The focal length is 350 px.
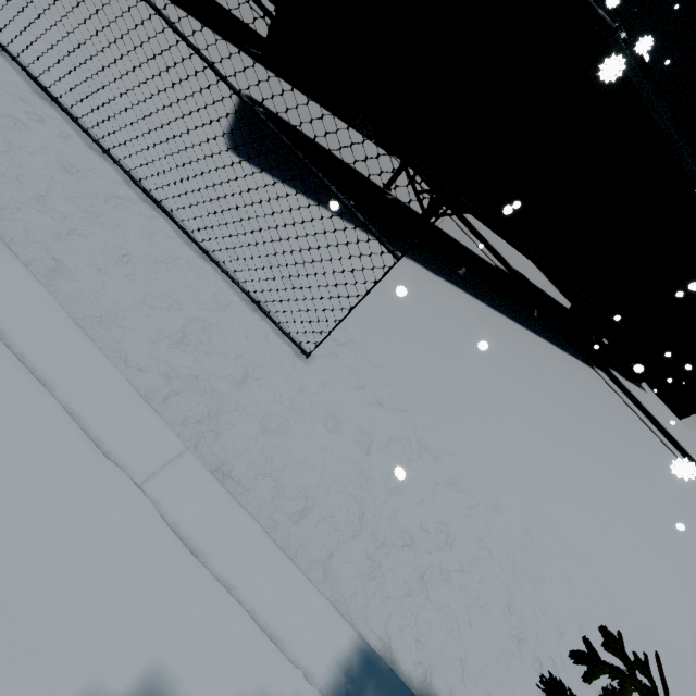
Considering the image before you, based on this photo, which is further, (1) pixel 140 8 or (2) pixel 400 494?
(1) pixel 140 8

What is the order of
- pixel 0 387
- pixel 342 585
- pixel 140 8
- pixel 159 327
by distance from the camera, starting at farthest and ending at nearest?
pixel 140 8
pixel 159 327
pixel 342 585
pixel 0 387

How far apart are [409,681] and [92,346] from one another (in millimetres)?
3042

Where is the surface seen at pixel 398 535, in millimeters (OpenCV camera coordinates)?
(432, 1604, 2975)

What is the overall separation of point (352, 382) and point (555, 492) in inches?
151

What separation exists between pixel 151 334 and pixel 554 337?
1079cm

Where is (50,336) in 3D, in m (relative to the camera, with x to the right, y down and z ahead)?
(-1.77, -0.07, 2.07)

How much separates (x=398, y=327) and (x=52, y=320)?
157 inches

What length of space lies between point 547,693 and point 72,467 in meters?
2.28

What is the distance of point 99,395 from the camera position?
205 centimetres

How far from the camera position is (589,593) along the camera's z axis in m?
4.29

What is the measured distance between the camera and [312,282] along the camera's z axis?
4.56 m

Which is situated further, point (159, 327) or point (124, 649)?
point (159, 327)

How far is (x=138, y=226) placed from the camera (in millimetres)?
3188

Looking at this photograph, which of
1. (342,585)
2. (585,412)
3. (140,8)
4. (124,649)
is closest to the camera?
(124,649)

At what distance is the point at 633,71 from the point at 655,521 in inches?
310

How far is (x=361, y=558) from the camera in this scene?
8.70 feet

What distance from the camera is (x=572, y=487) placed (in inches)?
220

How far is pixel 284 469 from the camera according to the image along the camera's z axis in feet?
8.82

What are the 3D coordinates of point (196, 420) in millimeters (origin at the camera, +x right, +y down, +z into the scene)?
(-1092, 521, 2506)

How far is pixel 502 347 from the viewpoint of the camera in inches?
289

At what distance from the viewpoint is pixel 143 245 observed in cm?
310

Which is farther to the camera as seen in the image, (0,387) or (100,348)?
(100,348)
